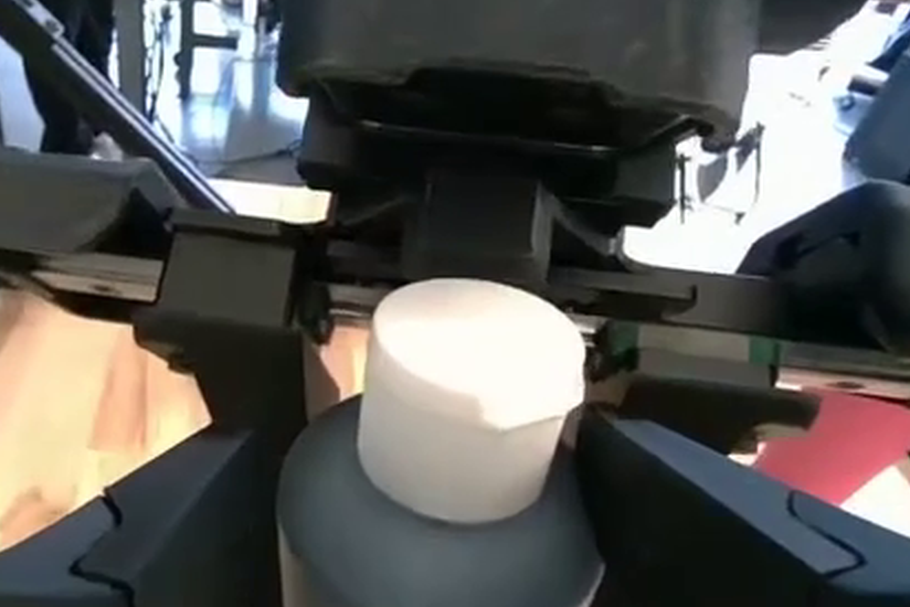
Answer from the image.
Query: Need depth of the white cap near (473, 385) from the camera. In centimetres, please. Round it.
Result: Roughly 8 centimeters.
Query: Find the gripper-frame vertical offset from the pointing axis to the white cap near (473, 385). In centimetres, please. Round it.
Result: Jog 2 centimeters up.
